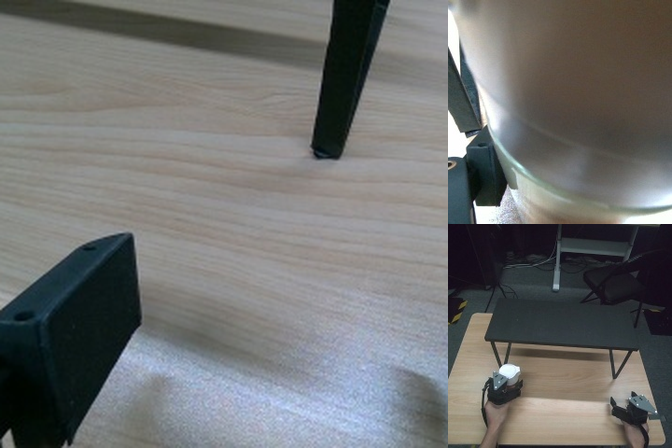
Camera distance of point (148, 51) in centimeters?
Looking through the camera, point (148, 51) is about 29.4 cm away.
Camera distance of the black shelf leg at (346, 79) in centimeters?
Looking through the camera, the black shelf leg at (346, 79) is about 18.0 cm away.
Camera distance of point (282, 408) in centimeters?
Looking through the camera, point (282, 408) is about 12.9 cm away.
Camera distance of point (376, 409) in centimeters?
Looking through the camera, point (376, 409) is about 12.8 cm away.
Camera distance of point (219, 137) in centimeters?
Looking through the camera, point (219, 137) is about 22.8 cm away.
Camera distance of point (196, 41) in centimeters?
Looking through the camera, point (196, 41) is about 30.9 cm away.
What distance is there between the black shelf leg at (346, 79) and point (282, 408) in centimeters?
Taking depth into account, the black shelf leg at (346, 79) and point (282, 408) are 14.0 cm apart.
